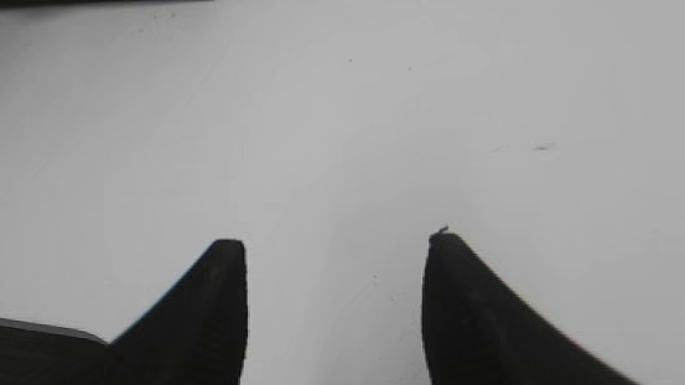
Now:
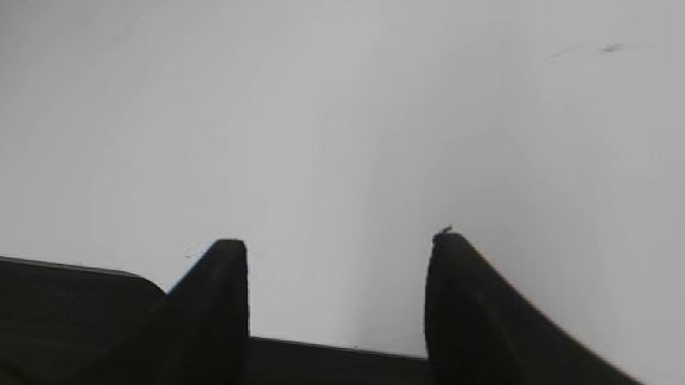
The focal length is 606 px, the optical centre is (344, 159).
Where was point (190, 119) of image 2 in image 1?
[159, 188]
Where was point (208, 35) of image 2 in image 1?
[183, 115]
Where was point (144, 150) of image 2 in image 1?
[111, 215]
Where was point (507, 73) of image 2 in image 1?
[452, 163]
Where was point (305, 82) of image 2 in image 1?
[270, 161]
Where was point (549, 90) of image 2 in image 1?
[488, 179]
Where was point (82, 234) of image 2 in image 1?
[40, 292]
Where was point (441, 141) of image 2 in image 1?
[392, 219]
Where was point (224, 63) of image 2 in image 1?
[196, 141]
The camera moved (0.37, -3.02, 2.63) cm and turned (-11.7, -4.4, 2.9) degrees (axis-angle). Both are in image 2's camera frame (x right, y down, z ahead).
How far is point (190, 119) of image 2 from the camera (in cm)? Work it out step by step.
In image 1: (159, 188)
Lens distortion: small
Corrected for the turn = (159, 188) rotated by (11.7, 4.4, -2.9) degrees = (206, 72)
Disparity in y = 72 - 119 = -47 px
Pixels from centre = 72 - 159 = -87 px
Depth = (focal length · move down - pixels from centre · move ahead) / disparity = (606 · (-3.02) - (-87) · 2.63) / (-47) = (-1830.12 - (-228.81)) / (-47) = -1601.31 / (-47) = 34.1 cm
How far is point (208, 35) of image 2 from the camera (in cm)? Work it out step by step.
In image 1: (183, 115)
Lens distortion: small
Corrected for the turn = (183, 115) rotated by (11.7, 4.4, -2.9) degrees = (222, -4)
Disparity in y = -4 - 35 = -39 px
Pixels from centre = -4 - 159 = -163 px
Depth = (focal length · move down - pixels from centre · move ahead) / disparity = (606 · (-3.02) - (-163) · 2.63) / (-39) = (-1830.12 - (-428.69)) / (-39) = -1401.43 / (-39) = 35.9 cm
